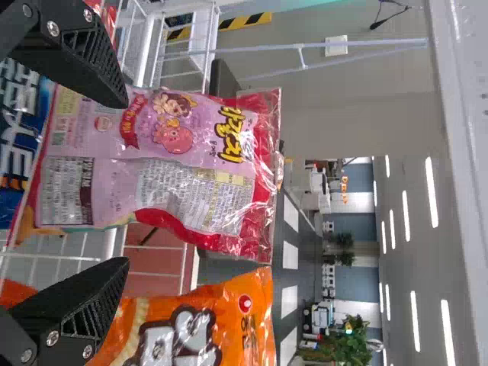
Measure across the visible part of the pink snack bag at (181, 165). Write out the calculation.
Physical size ≈ 20.9 cm
Endpoints: (42, 147), (281, 178)
Size in pixels = sqrt((281 - 42)^2 + (178 - 147)^2) = 241 px
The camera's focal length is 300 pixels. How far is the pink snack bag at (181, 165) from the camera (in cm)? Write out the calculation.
Distance = focal length * physical size / size in pixels = 300 * 20.9 / 241 = 26.0 cm
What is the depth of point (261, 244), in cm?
27.7
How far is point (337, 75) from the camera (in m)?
1.537
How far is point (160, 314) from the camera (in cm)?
22.6
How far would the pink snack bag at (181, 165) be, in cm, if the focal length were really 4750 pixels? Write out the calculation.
Distance = focal length * physical size / size in pixels = 4750 * 20.9 / 241 = 411.9 cm
